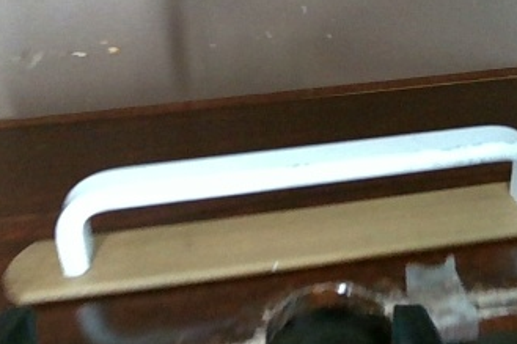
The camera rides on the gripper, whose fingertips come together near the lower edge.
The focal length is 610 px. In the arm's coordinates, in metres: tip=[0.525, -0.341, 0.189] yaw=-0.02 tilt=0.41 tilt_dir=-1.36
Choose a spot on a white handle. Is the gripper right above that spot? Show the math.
White handle: at (304, 178)
Going straight down, the gripper lands at: (195, 48)
Offset right in the picture ≈ 0.034 m
Offset up in the picture ≈ 0.015 m, ignoring height (the point only appears below the landing spot because of the viewpoint)
Picture right, in the arm's axes = (cos(yaw), sin(yaw)) = (cos(-0.02), sin(-0.02)) = (1.000, -0.020)
Picture up, in the arm's axes = (-sin(yaw), cos(yaw)) = (0.020, 1.000)
Move = offset right × picture right + offset up × picture up = 0.034 × (1.000, -0.020) + 0.015 × (0.020, 1.000) = (0.034, 0.014) m
Goal = tip + move = (0.525, -0.341) + (0.034, 0.014) = (0.559, -0.327) m
Length of the move = √(0.034² + 0.014²) = 0.037 m
Lined up (within 0.02 m)? 0.037 ≥ 0.02, so no
